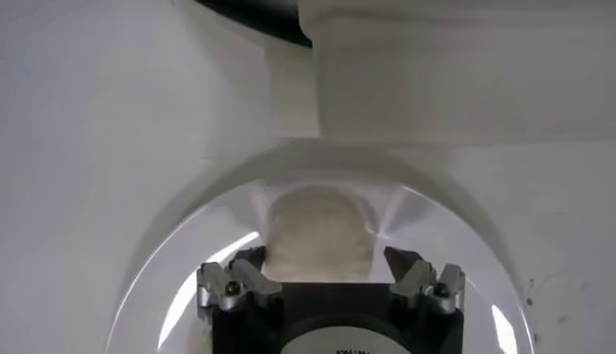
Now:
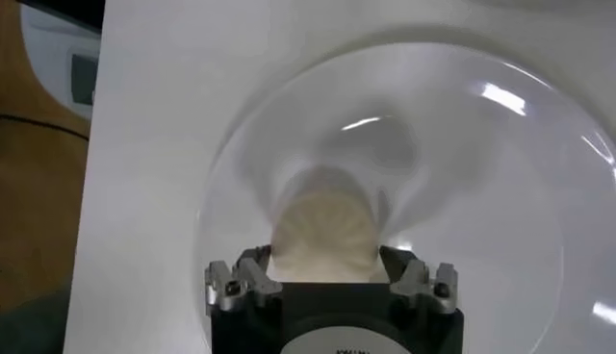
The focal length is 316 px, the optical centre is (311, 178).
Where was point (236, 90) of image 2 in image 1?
[127, 231]
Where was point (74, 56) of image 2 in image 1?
out of view
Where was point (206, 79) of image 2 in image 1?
[94, 225]
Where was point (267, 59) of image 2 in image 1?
[154, 195]
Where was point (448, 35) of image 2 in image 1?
[321, 146]
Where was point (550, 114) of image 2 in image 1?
[420, 210]
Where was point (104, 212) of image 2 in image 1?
out of view
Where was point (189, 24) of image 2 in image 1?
[66, 173]
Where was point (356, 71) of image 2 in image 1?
[238, 204]
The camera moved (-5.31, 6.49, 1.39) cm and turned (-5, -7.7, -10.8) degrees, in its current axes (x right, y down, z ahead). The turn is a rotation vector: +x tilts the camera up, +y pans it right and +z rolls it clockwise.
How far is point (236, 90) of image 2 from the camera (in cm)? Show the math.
Same point in image 1: (127, 231)
Lens distortion: small
With the camera's turn undone = (127, 231) rotated by (5, 7.7, 10.8) degrees = (177, 172)
Disparity in y = 172 - 90 = 82 px
Pixels from centre = 172 - 178 = -6 px
Depth = (focal length * move down - pixels from centre * move ahead) / disparity = (316 * 6.49 - (-6) * 1.39) / 82 = (2050.84 - (-8.34)) / 82 = 2059.18 / 82 = 25.1 cm
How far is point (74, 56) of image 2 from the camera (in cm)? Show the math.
Same point in image 1: out of view, so can't triangulate
Depth ≈ 79.5 cm
